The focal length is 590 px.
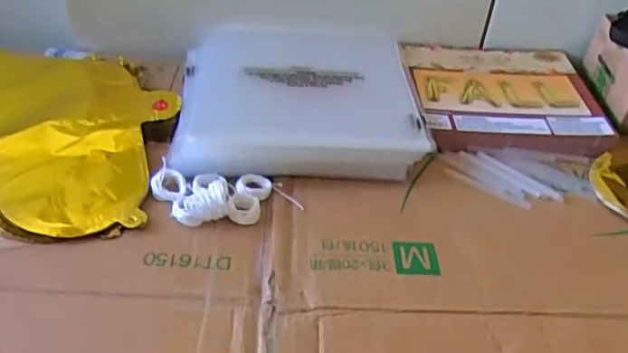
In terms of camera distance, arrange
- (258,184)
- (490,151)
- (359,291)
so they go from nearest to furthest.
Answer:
(359,291) → (258,184) → (490,151)

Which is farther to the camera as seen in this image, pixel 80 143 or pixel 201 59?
pixel 201 59

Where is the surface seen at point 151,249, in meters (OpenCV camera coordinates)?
(-0.123, 0.055, 0.449)

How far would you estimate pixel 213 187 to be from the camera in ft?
1.555

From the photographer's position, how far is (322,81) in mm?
602

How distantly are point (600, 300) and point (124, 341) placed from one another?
33.4 centimetres

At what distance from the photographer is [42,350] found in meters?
0.375

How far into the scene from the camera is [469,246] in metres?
0.466

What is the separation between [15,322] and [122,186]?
13.7 cm

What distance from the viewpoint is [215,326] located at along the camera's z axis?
0.399 metres

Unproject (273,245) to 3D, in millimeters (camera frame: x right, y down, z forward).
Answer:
(-31, 54, 460)

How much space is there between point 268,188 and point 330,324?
142 millimetres

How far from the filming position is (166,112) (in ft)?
1.831

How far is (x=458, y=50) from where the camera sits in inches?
27.20

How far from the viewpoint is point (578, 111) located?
598mm

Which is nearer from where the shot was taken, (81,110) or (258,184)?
(258,184)

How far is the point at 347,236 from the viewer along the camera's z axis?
0.468 metres

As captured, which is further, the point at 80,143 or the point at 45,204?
the point at 80,143

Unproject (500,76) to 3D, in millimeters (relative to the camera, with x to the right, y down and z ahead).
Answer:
(204, -109, 645)

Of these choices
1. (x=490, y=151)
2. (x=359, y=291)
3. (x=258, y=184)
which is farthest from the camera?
(x=490, y=151)

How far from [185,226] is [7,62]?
0.315 meters

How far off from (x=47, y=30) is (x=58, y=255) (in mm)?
664

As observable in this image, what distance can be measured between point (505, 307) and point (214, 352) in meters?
0.206
